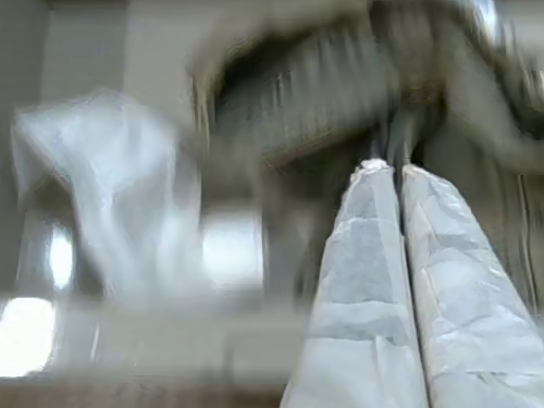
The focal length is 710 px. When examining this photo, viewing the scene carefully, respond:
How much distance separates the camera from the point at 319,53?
14.15 inches

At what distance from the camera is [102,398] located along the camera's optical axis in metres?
0.88

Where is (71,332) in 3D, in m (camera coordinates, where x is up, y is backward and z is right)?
(-0.055, -0.311, -0.085)

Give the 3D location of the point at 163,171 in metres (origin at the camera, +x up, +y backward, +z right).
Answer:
(0.019, -0.446, -0.065)

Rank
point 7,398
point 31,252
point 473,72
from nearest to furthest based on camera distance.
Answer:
point 473,72
point 31,252
point 7,398

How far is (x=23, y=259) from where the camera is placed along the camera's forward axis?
52.0 cm

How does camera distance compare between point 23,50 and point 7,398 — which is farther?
point 7,398

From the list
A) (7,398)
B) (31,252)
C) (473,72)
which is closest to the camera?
(473,72)

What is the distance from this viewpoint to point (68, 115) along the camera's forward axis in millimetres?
445

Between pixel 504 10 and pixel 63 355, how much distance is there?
396 mm

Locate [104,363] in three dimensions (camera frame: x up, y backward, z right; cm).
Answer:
(-6.5, -29.4, -6.7)

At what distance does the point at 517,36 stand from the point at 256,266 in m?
0.26

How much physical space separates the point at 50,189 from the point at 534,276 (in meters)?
0.35

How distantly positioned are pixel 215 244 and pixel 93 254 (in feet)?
0.24

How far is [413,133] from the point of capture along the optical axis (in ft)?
1.12

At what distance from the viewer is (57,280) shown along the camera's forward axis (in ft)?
1.69

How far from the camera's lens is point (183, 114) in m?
0.53

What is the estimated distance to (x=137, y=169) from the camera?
0.44 meters

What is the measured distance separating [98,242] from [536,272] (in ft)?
0.80

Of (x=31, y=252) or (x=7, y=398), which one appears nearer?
(x=31, y=252)

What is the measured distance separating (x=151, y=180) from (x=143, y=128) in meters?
0.04

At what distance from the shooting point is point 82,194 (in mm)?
426
